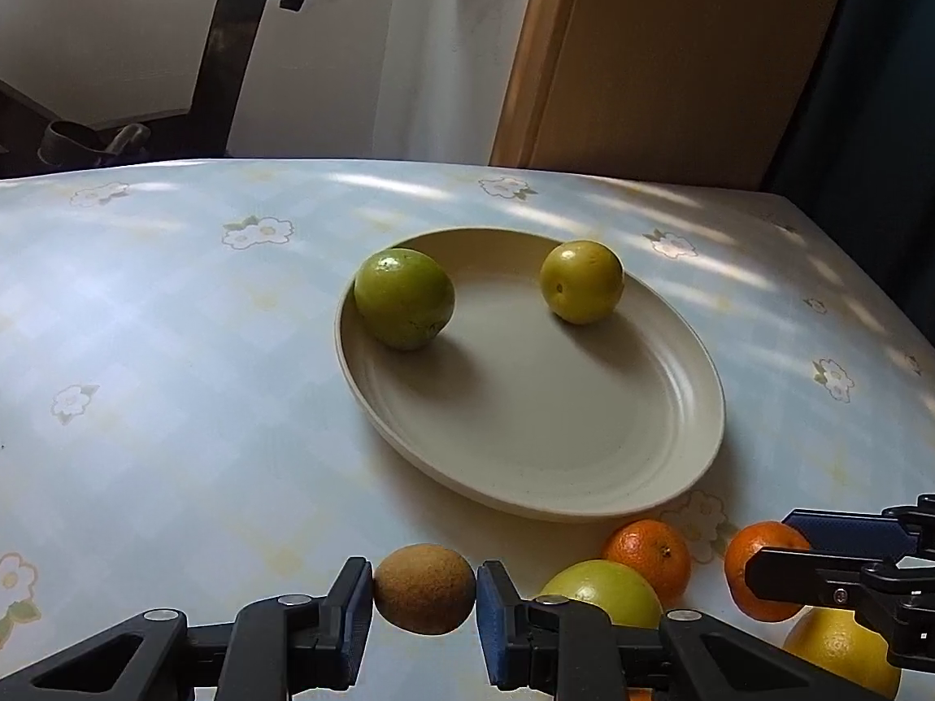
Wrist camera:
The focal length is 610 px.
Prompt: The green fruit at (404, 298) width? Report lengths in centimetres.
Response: 5.0 cm

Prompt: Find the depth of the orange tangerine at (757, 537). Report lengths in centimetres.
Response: 19.5 cm

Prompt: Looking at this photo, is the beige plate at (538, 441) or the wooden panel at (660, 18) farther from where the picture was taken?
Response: the wooden panel

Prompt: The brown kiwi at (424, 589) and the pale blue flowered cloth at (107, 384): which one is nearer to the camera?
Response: the brown kiwi

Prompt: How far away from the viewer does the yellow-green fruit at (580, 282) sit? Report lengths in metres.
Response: 0.315 m

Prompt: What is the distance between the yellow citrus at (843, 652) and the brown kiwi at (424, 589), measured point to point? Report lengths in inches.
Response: 6.5 in

